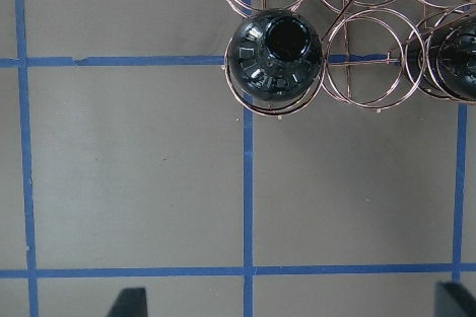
Question: Along the gripper's pointing direction, how far is the fingertip plane from the bottle at [274, 60]?
Answer: about 10.9 cm

Question: how far to strafe and how far to raise or lower to aim at the bottle at [274, 60]
Answer: 0.0 cm left, 8.3 cm up

